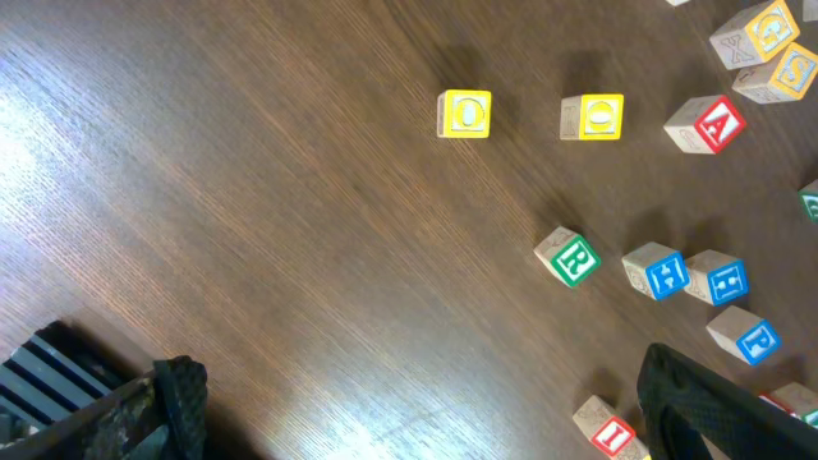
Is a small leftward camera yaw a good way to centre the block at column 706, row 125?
no
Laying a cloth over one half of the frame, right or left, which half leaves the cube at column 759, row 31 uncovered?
left
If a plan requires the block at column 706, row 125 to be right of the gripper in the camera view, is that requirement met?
yes
